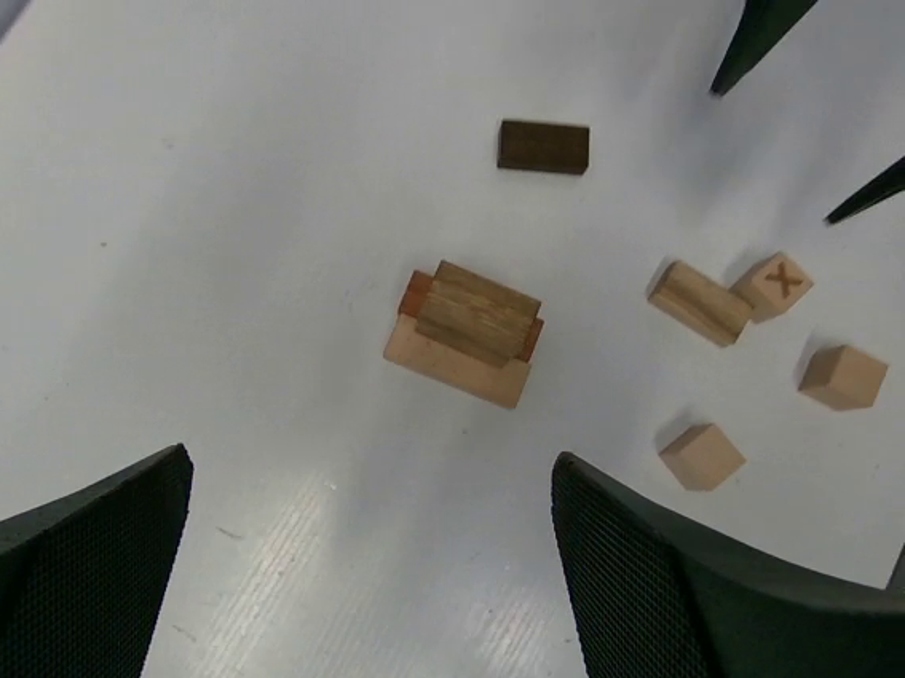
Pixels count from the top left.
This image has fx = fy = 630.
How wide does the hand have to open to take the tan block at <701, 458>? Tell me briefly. Roughly 3.7 cm.
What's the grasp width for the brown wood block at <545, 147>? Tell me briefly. roughly 3.3 cm
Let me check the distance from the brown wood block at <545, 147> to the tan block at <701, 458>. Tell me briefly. Somewhere around 22.4 cm.
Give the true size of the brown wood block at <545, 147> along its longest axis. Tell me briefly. About 6.0 cm, I think.
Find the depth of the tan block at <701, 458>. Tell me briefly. About 37.2 cm.
